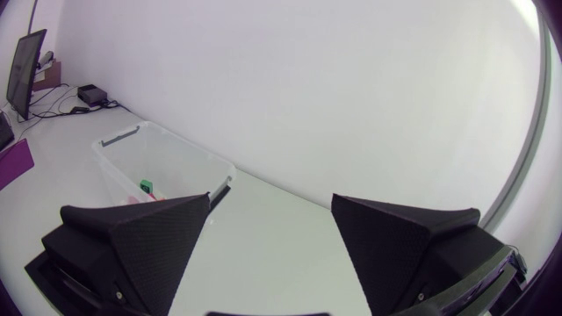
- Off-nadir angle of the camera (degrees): 63
